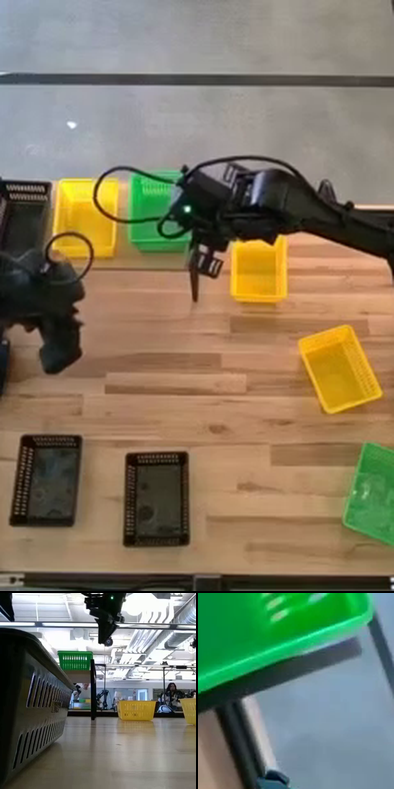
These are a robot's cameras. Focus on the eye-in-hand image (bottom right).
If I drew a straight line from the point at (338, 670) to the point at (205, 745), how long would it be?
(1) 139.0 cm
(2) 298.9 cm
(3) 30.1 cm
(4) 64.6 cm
(1)
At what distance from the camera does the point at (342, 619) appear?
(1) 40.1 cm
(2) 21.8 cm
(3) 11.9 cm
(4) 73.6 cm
(2)
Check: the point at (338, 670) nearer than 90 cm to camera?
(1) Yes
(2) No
(2)
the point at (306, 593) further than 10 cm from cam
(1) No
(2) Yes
(2)
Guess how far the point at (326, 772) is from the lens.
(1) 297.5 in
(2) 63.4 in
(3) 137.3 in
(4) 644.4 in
(2)
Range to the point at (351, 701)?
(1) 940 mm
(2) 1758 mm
(2)
